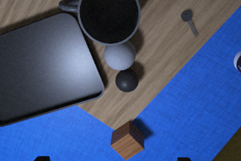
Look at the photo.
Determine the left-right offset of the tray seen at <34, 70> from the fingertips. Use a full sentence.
In the left-right direction, the tray is displaced from the claw by 18.0 cm left.
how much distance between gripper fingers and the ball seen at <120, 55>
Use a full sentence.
The ball seen at <120, 55> lies roughly 32.3 cm from the fingertips.
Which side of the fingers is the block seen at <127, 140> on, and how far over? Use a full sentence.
The TCP must translate sideways to align with the block seen at <127, 140>, by 0.4 cm right.
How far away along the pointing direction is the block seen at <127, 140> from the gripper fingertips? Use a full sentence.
Moving straight along its axis, the tool tip reaches the level of the block seen at <127, 140> after 31.7 cm.
